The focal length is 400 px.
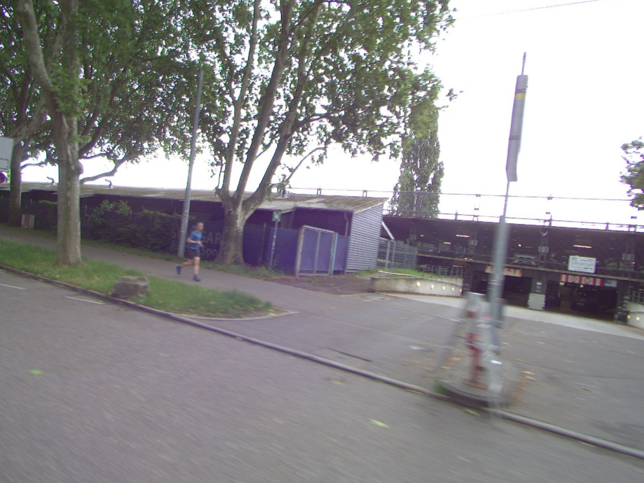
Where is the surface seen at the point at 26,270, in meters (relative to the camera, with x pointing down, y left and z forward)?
(0.78, 8.26, 10.83)

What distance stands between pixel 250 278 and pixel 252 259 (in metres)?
3.39

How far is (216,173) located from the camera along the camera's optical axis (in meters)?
19.9

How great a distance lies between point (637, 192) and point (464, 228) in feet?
59.8

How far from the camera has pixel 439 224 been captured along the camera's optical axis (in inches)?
1421

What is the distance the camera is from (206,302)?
8985 mm

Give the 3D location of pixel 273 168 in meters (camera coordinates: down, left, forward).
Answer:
(-3.48, 2.43, 19.81)

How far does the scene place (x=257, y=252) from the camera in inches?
740

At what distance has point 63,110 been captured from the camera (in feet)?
34.5

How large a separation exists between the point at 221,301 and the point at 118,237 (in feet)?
60.2

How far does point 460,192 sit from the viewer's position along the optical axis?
1292 inches

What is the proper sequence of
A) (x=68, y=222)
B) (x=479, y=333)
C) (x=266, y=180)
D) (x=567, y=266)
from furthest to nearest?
(x=567, y=266) > (x=266, y=180) > (x=68, y=222) > (x=479, y=333)

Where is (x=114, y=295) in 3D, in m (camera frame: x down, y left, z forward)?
(1.15, 4.63, 8.67)

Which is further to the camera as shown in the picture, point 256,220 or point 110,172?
point 110,172

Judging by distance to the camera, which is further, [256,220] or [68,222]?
[256,220]

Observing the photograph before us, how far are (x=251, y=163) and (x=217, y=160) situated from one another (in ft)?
8.91

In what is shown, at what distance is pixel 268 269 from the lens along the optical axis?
55.3ft

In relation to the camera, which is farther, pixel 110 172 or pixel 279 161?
pixel 110 172

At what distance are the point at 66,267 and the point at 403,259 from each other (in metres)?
23.5

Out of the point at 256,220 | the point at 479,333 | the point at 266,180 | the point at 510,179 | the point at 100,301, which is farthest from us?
the point at 256,220

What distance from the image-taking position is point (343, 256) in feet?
71.0

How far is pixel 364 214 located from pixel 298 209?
3887 mm

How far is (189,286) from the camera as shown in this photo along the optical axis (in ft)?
36.0
